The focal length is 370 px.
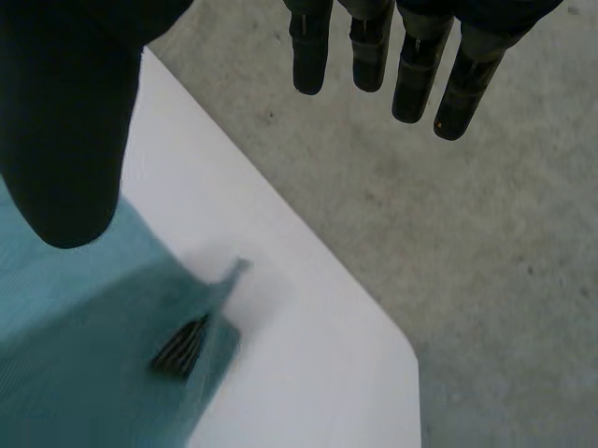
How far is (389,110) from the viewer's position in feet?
1.75

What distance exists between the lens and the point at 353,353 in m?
0.44

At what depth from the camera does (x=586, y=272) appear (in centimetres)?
50.7

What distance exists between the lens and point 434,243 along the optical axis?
557 mm

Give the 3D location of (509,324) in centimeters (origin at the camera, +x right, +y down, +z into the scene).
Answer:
(32.3, 15.7, 55.2)

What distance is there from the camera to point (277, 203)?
580mm

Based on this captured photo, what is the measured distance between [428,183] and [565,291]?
24.7 cm

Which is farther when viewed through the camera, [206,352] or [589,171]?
[589,171]

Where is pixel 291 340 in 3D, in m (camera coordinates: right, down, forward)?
(-0.004, 0.119, 0.367)

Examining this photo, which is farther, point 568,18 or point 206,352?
point 568,18

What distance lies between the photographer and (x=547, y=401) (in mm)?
562

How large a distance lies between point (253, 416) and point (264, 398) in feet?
0.07

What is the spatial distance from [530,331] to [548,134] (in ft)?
0.94

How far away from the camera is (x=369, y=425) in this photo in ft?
1.22

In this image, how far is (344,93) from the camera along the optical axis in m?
0.55

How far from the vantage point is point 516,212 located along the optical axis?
515 millimetres

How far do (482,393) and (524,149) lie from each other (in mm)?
387

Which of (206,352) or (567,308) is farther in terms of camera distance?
(567,308)

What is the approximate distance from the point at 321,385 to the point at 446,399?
14.58 inches

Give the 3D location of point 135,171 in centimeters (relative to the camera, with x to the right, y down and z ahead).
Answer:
(-16.9, -5.2, 38.7)

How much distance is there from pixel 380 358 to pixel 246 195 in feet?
0.94
